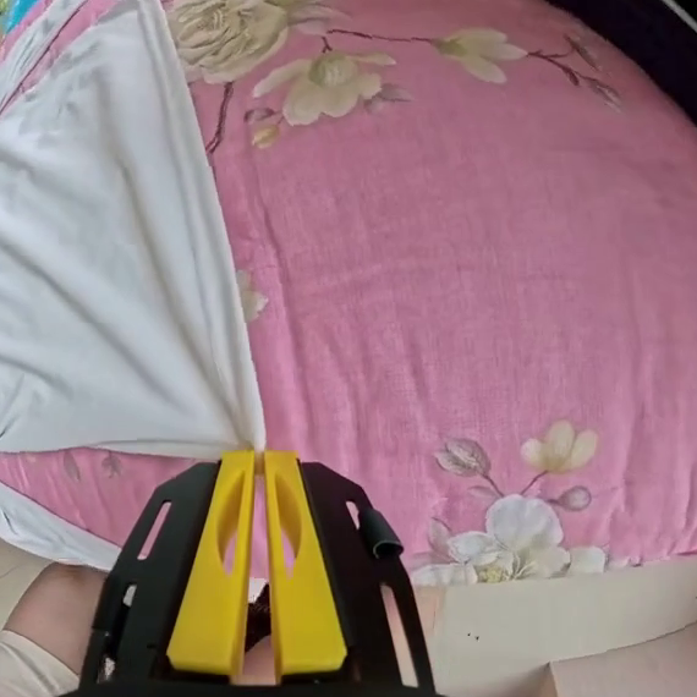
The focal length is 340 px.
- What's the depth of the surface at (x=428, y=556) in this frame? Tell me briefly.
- It's roughly 186 millimeters from the lens.
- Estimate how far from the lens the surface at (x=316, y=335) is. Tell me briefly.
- Around 189 millimeters.
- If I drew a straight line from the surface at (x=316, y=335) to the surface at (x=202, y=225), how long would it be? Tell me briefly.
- 99 millimeters or so.
